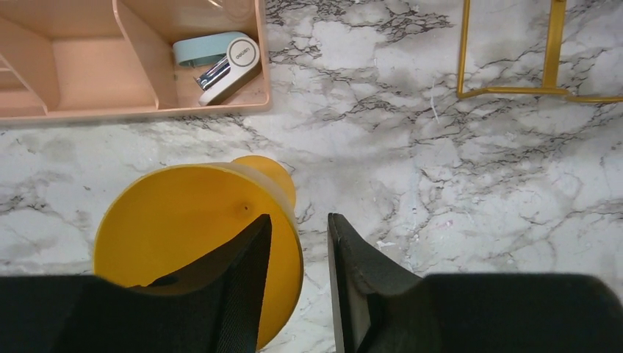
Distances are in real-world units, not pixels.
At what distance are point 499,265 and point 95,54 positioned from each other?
40.3 cm

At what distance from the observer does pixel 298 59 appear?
0.28 metres

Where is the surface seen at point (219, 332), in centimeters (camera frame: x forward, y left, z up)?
(7.2, 2.2, -3.5)

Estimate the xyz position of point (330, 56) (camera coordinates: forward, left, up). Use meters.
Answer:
(0.281, -0.014, 0.110)

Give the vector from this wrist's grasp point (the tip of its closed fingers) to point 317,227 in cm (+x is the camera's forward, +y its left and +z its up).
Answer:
(14.7, -1.0, -2.5)

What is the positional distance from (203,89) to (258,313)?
0.19 m

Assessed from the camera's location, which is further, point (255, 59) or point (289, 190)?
point (289, 190)

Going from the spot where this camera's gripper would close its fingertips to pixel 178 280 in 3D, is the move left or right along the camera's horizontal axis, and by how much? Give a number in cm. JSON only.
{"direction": "left", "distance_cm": 2.4}

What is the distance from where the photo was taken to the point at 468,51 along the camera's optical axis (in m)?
0.29

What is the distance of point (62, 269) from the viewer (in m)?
0.28

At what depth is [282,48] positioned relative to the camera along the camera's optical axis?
277 millimetres

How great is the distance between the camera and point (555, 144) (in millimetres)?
304

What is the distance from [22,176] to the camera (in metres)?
0.27

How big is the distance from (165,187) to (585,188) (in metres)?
0.38

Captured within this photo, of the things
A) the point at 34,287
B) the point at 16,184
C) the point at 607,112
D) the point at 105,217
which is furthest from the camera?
the point at 607,112

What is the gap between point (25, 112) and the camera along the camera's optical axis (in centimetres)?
25.3

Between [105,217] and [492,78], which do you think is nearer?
[105,217]

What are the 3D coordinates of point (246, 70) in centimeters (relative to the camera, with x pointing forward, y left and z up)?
(24.8, 5.3, 8.5)

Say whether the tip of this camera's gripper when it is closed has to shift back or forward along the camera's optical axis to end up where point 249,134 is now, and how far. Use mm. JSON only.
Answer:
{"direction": "forward", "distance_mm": 134}

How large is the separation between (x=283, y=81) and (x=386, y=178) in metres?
0.13

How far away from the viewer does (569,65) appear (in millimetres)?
297

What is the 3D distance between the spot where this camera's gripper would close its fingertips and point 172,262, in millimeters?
69

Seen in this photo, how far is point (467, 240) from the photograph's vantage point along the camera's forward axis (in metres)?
0.31

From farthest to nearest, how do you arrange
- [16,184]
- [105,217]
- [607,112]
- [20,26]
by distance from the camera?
[607,112] > [16,184] > [20,26] > [105,217]

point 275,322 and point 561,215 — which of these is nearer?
point 275,322

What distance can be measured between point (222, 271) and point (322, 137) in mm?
219

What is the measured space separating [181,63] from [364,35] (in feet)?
0.52
